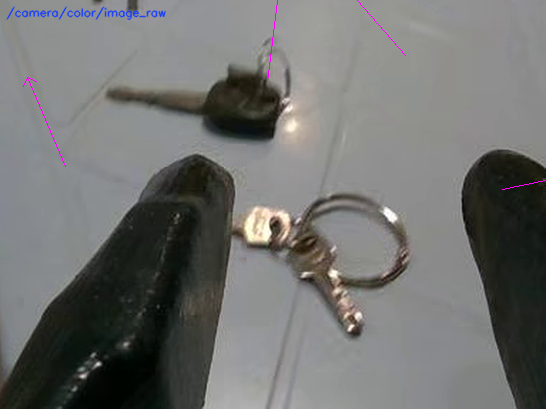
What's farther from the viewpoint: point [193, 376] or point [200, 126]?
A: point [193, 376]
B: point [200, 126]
B

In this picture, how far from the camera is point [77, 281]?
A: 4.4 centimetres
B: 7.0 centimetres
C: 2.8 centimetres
B

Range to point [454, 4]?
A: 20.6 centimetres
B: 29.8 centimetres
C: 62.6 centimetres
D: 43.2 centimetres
D

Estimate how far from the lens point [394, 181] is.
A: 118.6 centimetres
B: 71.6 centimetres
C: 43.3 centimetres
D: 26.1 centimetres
D

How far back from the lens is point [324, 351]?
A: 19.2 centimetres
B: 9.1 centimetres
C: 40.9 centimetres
A

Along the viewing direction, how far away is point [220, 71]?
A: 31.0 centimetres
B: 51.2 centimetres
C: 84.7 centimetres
A

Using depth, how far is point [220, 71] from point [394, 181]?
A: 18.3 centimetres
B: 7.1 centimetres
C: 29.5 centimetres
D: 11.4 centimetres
D

